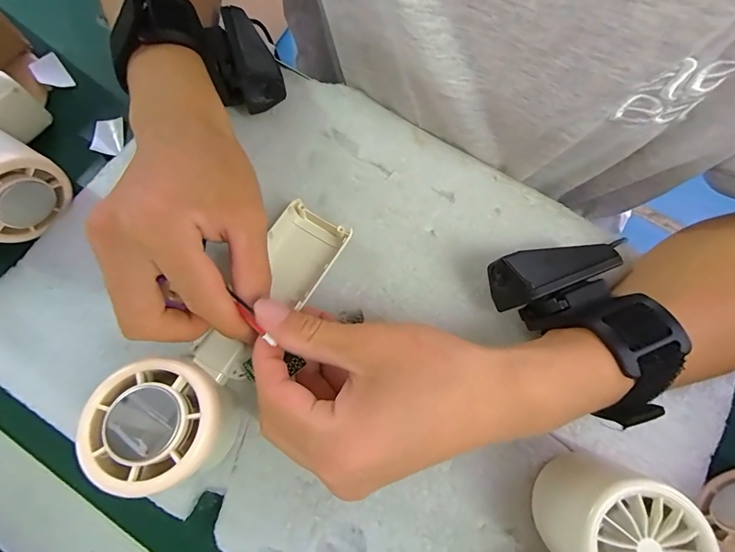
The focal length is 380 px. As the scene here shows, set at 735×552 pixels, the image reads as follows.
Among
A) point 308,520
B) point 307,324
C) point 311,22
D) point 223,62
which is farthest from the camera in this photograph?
point 311,22

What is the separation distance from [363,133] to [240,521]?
246 millimetres

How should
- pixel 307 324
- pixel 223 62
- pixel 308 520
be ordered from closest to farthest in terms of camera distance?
pixel 307 324, pixel 308 520, pixel 223 62

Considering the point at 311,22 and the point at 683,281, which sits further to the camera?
the point at 311,22

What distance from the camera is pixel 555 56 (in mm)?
175

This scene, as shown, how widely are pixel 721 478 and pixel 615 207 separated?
175 mm

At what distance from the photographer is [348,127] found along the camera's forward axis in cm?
26.5

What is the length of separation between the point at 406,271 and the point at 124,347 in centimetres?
17.5

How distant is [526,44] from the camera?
7.00 inches

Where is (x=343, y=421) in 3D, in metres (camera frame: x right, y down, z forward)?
(-0.009, 0.055, 0.142)

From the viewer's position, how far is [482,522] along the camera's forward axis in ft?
0.666

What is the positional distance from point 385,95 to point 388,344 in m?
0.185

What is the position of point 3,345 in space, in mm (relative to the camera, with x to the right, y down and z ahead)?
(-209, 40, 217)

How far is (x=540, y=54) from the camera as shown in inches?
7.00

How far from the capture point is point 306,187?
25.6cm

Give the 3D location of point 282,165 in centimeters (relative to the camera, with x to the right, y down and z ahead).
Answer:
(-5.8, -7.5, 25.8)

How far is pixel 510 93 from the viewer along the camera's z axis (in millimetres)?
207

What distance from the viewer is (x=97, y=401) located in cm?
16.4

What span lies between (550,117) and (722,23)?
74 millimetres

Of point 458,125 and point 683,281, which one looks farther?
point 458,125

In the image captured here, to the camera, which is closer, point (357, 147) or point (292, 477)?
point (292, 477)

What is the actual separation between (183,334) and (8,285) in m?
0.144

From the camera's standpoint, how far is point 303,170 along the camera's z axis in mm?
259
